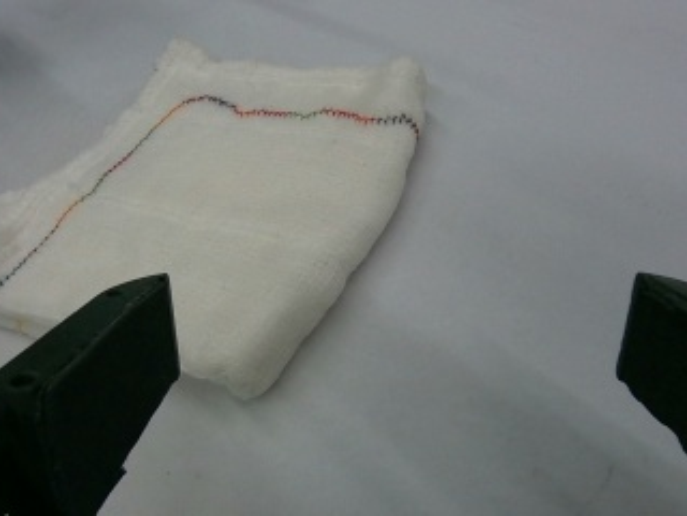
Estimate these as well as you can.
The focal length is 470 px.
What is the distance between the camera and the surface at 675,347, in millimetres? about 75 millimetres
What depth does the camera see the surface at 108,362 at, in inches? about 2.7 inches
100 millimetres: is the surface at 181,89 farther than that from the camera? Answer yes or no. yes
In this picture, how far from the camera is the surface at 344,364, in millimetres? about 140 millimetres
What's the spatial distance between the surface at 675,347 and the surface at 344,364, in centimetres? about 8.6 centimetres
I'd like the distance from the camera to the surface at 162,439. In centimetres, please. about 13.7 centimetres
